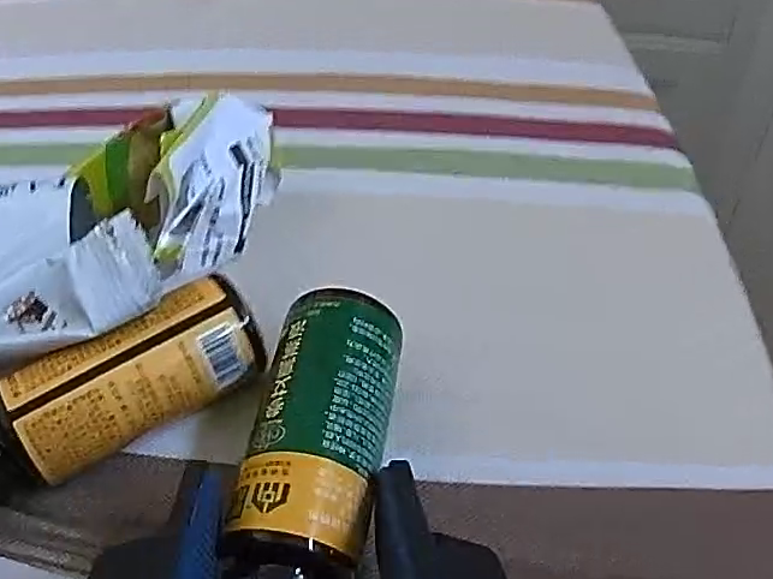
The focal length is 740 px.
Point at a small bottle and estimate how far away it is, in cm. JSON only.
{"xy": [73, 407], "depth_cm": 13.2}
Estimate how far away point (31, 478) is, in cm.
13.3
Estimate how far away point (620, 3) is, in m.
0.621
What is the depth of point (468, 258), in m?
0.179
